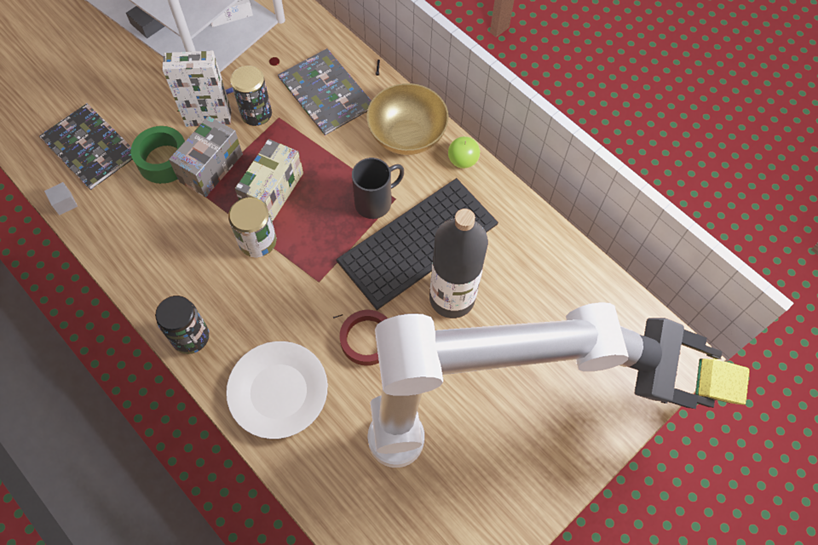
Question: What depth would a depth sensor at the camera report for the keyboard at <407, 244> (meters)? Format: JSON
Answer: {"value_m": 1.52}

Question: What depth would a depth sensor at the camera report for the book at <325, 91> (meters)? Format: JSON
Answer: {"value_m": 1.69}

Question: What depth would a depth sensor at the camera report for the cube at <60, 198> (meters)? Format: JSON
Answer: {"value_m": 1.53}

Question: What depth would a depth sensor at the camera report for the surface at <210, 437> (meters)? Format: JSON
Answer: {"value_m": 2.22}

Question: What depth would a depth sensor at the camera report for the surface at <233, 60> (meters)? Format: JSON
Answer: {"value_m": 1.73}

